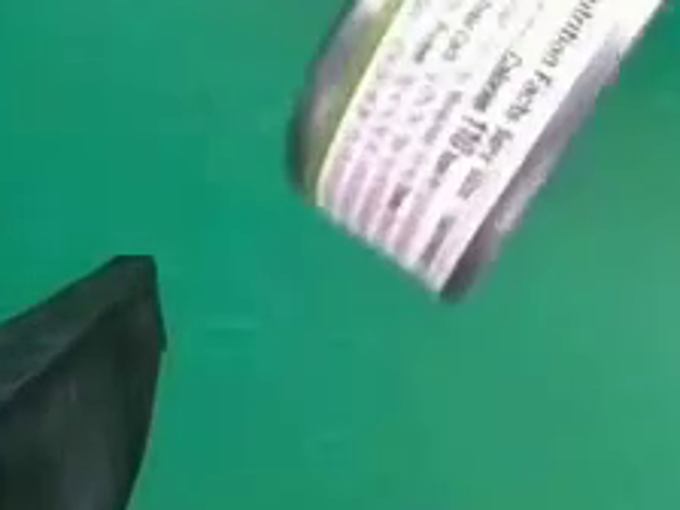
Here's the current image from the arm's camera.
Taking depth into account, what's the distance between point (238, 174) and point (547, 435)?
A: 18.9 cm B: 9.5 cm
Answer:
B: 9.5 cm
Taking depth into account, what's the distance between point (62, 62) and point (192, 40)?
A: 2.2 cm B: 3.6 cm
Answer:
B: 3.6 cm
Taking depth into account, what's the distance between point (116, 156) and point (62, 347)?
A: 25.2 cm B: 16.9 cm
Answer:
B: 16.9 cm
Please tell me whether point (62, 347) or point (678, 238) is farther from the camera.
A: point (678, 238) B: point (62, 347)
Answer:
A: point (678, 238)
